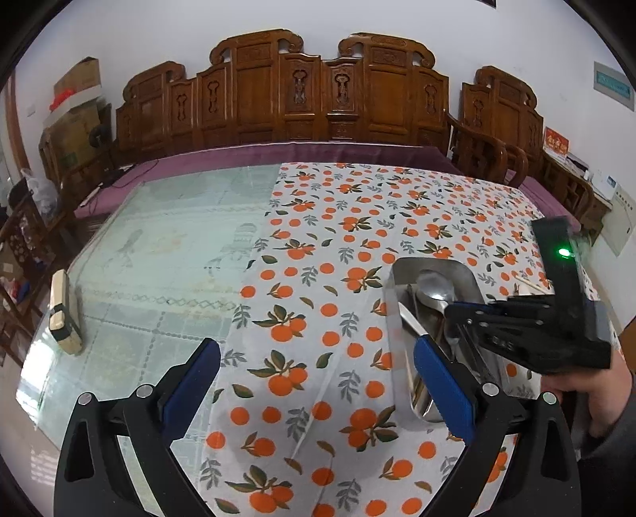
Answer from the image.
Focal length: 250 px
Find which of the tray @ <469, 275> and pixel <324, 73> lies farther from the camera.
pixel <324, 73>
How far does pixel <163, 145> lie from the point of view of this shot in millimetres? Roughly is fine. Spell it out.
one thousand one hundred sixty-three millimetres
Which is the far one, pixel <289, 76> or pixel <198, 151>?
pixel <198, 151>
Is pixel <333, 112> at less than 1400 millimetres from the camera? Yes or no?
yes
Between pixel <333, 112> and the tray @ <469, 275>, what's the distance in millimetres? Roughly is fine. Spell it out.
one thousand one hundred forty-nine millimetres
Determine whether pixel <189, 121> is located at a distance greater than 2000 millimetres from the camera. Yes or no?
no
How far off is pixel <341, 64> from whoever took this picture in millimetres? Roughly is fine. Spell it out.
nine hundred twenty-nine millimetres
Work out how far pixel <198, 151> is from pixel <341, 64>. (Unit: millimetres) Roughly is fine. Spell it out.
nine hundred eighteen millimetres
